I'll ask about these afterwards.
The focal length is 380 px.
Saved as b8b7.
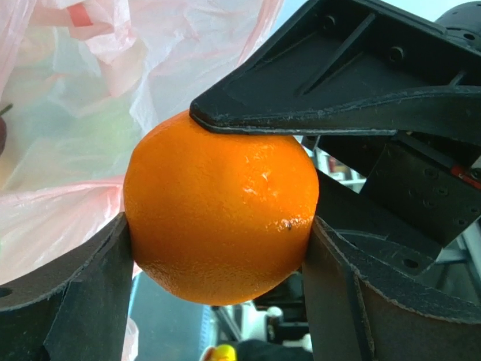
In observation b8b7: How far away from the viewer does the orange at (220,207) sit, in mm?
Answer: Approx. 114 mm.
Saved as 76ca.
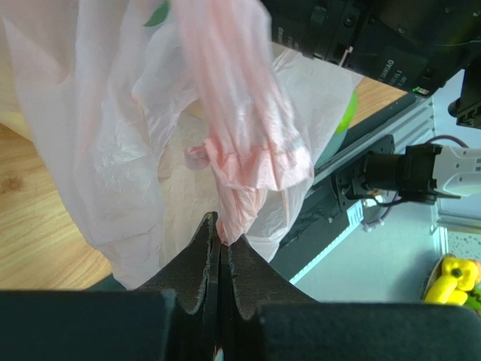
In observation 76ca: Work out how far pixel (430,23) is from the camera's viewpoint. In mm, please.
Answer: Approx. 146 mm.
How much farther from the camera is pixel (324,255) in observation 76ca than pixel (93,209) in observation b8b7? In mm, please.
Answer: 375 mm.
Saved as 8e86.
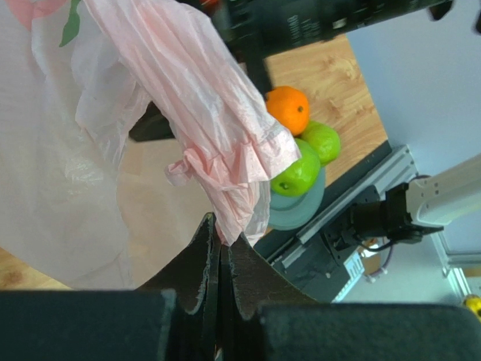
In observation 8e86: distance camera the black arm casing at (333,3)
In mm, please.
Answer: Approx. 179 mm.
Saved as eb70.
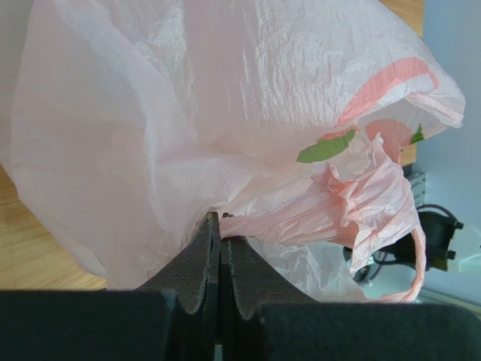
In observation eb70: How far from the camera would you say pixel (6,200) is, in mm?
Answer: Approx. 263 mm.
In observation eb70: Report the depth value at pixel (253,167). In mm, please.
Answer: Approx. 151 mm.
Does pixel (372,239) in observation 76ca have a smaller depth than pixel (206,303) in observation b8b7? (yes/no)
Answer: No.
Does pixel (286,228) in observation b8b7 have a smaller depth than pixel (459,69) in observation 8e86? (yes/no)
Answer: Yes.
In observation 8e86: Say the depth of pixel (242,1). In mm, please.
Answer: Approx. 173 mm.
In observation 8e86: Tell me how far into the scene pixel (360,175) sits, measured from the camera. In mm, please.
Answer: Approx. 752 mm.
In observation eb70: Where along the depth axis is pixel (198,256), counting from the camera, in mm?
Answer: Approx. 99 mm.
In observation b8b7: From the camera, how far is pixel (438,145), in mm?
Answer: Approx. 178 mm.
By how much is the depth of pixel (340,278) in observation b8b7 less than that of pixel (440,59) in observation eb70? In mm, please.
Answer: 697 mm.
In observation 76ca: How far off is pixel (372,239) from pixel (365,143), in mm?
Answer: Approx. 180 mm.
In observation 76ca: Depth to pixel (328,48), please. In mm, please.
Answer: Approx. 200 mm.
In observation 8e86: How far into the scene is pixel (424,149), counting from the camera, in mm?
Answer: Approx. 856 mm.
